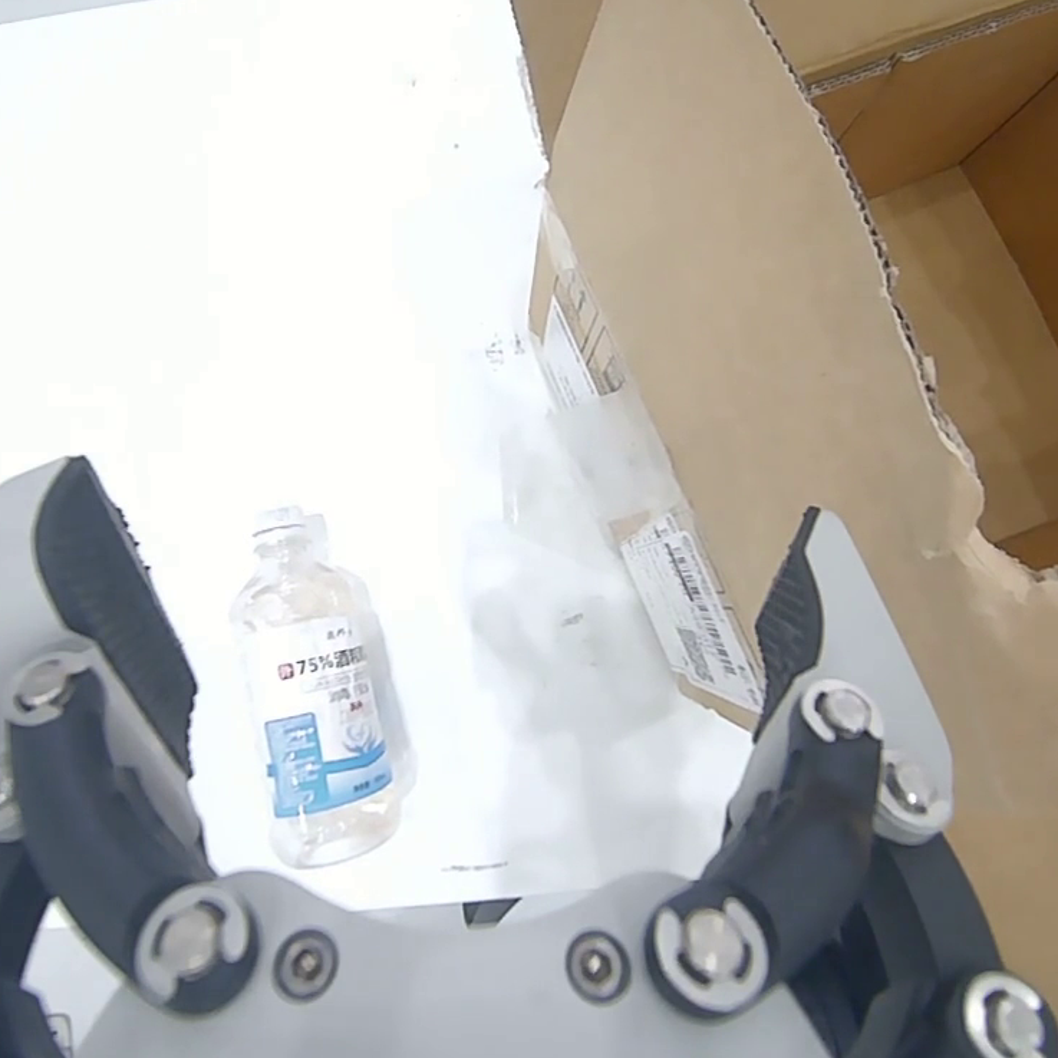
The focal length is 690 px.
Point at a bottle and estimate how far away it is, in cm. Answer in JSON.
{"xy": [307, 666], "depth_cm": 33.8}
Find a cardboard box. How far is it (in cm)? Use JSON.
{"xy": [978, 230], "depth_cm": 42.5}
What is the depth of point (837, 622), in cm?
9.9
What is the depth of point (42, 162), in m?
0.455
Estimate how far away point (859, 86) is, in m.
0.285
